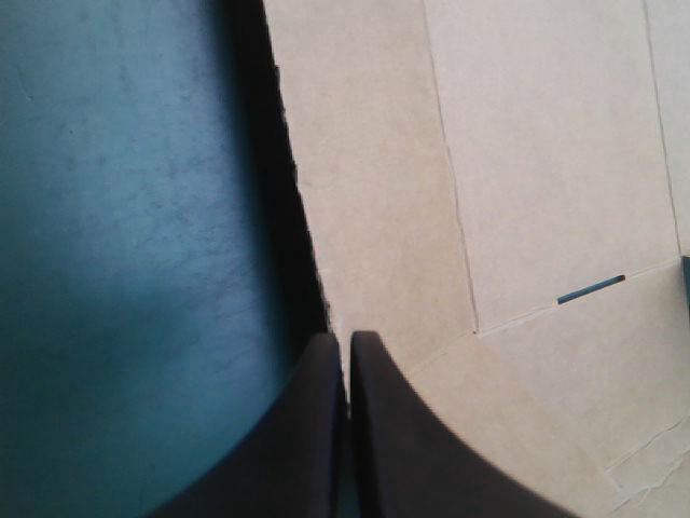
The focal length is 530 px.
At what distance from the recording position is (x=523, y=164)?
288 mm

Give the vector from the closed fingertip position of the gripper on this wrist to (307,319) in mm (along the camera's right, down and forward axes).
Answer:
(-16, 6, 107)

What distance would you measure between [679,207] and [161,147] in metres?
0.32

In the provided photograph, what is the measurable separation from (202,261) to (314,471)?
15.0 cm

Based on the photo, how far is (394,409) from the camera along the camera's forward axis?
3.30 inches

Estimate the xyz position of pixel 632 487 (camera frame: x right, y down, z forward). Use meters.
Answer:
(0.174, 0.152, 0.322)

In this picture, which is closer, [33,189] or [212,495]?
[212,495]

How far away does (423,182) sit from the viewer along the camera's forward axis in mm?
256

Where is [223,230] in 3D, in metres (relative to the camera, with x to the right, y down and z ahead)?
(-0.046, -0.001, 0.212)

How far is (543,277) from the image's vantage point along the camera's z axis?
0.29 m

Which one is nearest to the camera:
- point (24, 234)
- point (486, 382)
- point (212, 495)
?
point (212, 495)

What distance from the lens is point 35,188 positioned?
0.597ft

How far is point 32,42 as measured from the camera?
0.18 m

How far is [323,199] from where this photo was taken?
0.23 m

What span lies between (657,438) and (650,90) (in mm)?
218

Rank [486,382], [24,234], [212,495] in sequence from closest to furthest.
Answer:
[212,495]
[24,234]
[486,382]

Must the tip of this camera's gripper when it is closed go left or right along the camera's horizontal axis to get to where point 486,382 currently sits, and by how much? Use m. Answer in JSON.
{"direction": "right", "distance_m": 0.070}

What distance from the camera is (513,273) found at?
0.925 feet

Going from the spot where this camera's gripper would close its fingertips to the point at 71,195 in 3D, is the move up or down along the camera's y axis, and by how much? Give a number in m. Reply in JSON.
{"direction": "up", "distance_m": 0.044}

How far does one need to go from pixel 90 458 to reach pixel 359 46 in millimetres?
196

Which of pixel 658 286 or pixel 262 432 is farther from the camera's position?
pixel 658 286

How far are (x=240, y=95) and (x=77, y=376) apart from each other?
0.397 ft

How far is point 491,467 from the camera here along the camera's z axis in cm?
6.9

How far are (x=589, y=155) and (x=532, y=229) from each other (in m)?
0.06

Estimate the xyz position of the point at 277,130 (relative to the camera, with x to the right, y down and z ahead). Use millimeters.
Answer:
(-26, -43, 224)

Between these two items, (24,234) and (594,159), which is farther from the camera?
(594,159)

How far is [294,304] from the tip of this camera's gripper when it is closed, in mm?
107
